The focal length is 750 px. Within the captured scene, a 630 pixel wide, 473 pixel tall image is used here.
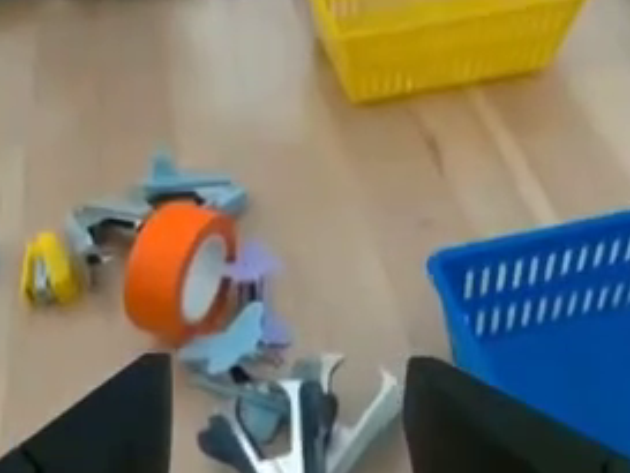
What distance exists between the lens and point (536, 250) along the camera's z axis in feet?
1.04

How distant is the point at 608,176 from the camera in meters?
0.42

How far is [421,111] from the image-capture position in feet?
1.51

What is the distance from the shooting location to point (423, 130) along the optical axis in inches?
17.70

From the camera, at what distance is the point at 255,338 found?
30.0 cm

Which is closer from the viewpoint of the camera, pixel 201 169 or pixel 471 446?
pixel 471 446

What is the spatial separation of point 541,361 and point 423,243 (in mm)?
85

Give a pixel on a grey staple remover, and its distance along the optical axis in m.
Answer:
[301, 434], 0.285 m

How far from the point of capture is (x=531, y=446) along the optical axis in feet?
0.26

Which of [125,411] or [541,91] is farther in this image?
[541,91]

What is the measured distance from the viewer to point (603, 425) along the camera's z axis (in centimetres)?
31.6

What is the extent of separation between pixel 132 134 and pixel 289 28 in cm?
14.4

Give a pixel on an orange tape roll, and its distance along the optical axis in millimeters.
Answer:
[178,266], 309 millimeters

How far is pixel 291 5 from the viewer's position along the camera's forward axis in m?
0.55

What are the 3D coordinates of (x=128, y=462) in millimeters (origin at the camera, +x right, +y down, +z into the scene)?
(-19, 23, 75)

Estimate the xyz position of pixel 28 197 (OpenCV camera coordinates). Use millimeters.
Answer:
(-165, -23, 418)

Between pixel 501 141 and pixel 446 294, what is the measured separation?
17.5 centimetres

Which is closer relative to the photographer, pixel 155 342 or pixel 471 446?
pixel 471 446

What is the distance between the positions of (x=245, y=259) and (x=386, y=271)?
7.6 cm
